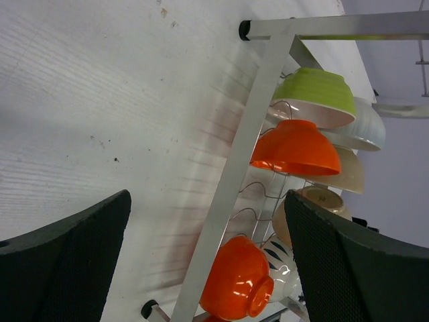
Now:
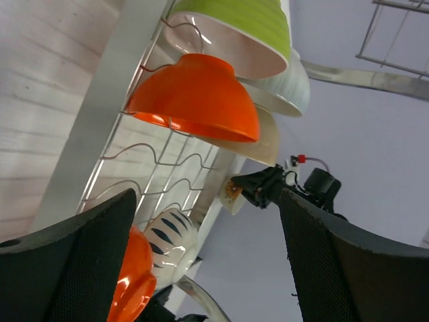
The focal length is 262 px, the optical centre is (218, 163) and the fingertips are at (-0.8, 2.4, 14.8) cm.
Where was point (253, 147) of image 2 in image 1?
[341, 180]
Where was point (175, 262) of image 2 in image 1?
[284, 279]
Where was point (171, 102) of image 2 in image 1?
[275, 152]
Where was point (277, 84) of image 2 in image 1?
[353, 128]
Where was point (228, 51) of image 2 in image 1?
[310, 115]
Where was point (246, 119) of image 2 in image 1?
[329, 157]
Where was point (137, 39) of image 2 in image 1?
[256, 121]
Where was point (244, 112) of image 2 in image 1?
[327, 152]
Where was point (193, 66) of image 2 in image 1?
[287, 127]
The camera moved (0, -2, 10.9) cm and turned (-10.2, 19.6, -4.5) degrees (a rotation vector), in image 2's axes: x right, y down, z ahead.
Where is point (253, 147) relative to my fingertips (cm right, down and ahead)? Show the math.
Match in image 1: (341, 180)
Lens distortion: small, but the parallax is too slight for a reliable depth
Depth by eye: about 28.8 cm
Right of the camera = (x - centre x) * depth / focal length = (253 - 218) * 28.8 / 262 = 3.8 cm
Down from the camera = (y - centre y) * depth / focal length = (147 - 163) * 28.8 / 262 = -1.8 cm
Offset = (right, down, depth) - fingertips = (3.8, -1.8, 28.8) - (-0.8, 2.4, 14.8) = (4.6, -4.2, 14.0) cm
Between the fingers? no
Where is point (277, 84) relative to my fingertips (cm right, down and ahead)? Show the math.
Match in image 1: (353, 128)
Lens distortion: small
Without the rotation = (353, 128) rotated by (10.2, -19.6, 4.5) degrees = (260, 92)
Shift in x = 260 - 277 = -17 px
Pixels from centre = 260 - 218 = 42 px
Depth = (focal length * move right - pixels from centre * move ahead) / shift = (262 * 0 - 42 * 10.9) / (-17) = (0 - 457.8) / (-17) = -457.8 / (-17) = 26.9 cm
Right of the camera = (x - centre x) * depth / focal length = (277 - 218) * 26.9 / 262 = 6.1 cm
Down from the camera = (y - centre y) * depth / focal length = (84 - 163) * 26.9 / 262 = -8.1 cm
Offset = (right, down, depth) - fingertips = (6.1, -8.1, 26.9) - (-0.8, 2.4, 14.8) = (6.9, -10.5, 12.1) cm
Between the fingers? no
